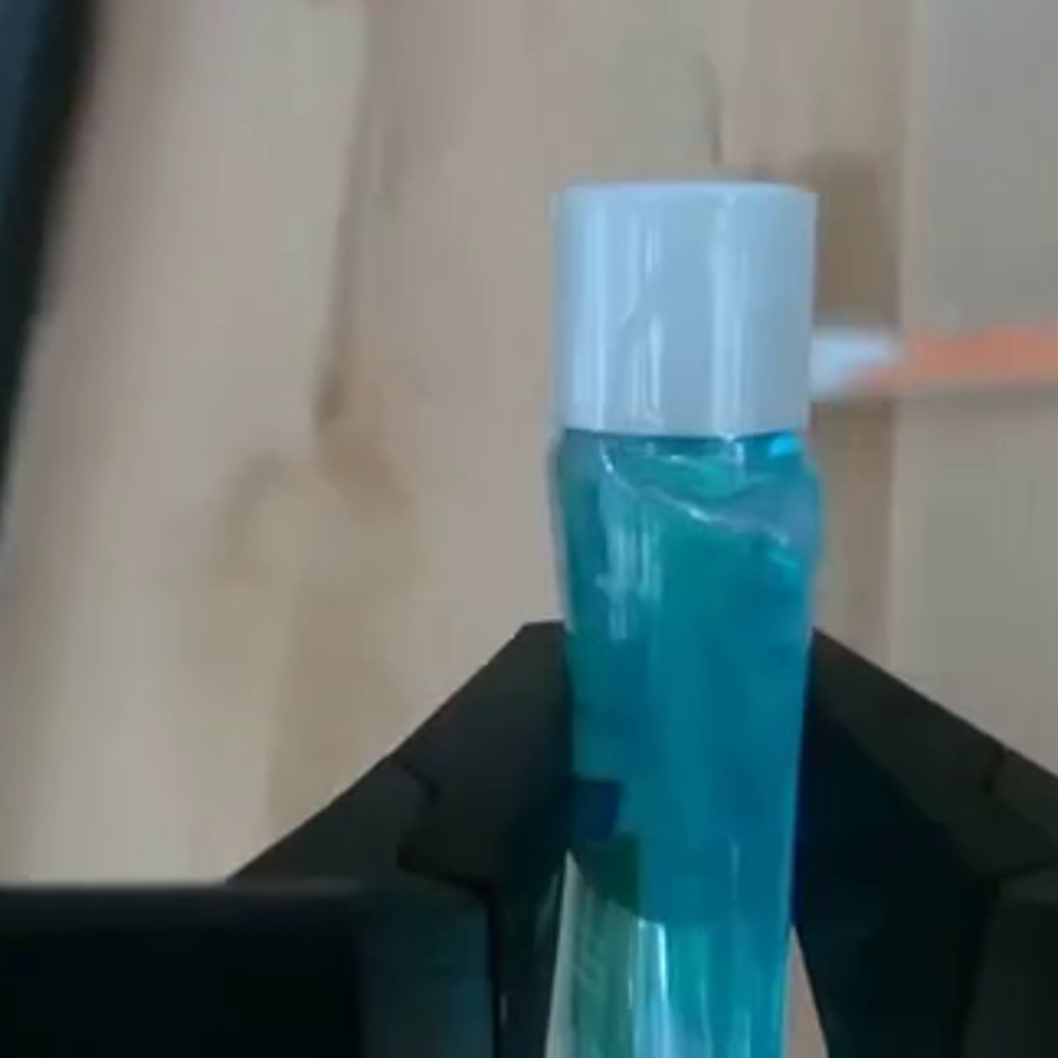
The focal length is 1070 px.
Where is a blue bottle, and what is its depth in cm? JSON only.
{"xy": [682, 620], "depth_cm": 8.0}
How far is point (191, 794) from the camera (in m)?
0.242
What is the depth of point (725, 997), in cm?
8.6
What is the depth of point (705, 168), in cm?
22.9
